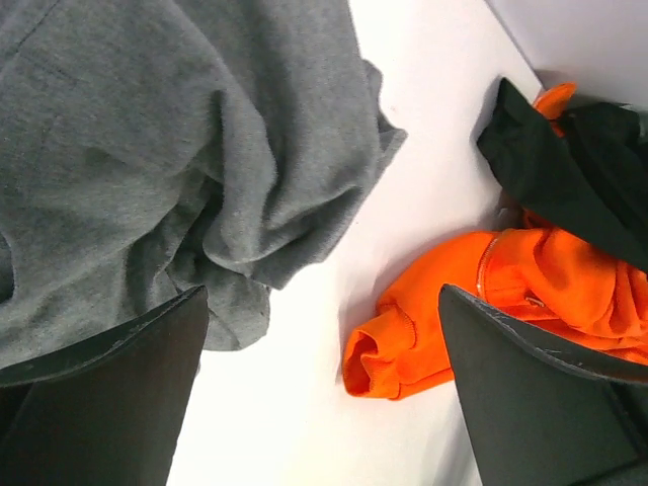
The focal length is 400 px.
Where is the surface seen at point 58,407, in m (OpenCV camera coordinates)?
(-0.045, 0.027, 0.066)

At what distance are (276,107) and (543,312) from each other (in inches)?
18.69

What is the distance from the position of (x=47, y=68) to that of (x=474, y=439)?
179 millimetres

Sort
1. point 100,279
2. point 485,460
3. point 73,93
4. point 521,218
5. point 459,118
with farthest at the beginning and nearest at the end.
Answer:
1. point 521,218
2. point 459,118
3. point 100,279
4. point 73,93
5. point 485,460

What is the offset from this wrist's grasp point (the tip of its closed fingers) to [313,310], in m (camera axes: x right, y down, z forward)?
(-0.011, 0.039, 0.200)

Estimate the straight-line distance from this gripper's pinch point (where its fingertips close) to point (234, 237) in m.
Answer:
0.05

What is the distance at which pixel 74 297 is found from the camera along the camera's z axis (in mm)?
173

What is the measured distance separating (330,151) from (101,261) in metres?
0.11

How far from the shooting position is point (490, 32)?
0.46 metres

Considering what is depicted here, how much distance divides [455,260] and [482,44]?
25.2 centimetres

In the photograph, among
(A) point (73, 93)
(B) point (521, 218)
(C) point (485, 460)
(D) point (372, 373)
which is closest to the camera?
(C) point (485, 460)

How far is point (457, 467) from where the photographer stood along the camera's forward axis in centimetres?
57.9

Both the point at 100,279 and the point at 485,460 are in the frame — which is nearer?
the point at 485,460

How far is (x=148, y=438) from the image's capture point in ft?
0.32

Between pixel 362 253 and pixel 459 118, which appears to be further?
pixel 459 118

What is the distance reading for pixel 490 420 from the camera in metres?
0.10

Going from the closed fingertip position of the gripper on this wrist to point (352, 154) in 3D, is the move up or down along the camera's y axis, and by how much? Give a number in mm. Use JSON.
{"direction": "up", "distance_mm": 58}

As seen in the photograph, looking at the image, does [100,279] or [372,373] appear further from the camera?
[372,373]

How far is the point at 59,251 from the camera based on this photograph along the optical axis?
15.4cm

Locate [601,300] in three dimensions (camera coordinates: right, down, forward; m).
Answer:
(0.339, 0.067, 0.483)

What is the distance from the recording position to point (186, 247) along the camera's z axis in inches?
8.57

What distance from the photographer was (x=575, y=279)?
0.48 metres

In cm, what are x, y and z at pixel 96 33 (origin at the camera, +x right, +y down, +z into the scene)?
(-7.8, -7.1, 13.2)

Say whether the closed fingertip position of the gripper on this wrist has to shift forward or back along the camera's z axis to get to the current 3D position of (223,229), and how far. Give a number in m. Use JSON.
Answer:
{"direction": "forward", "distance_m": 0.025}

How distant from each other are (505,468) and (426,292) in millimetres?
312

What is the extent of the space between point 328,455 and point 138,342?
355 mm

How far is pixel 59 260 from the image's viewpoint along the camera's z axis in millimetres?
155
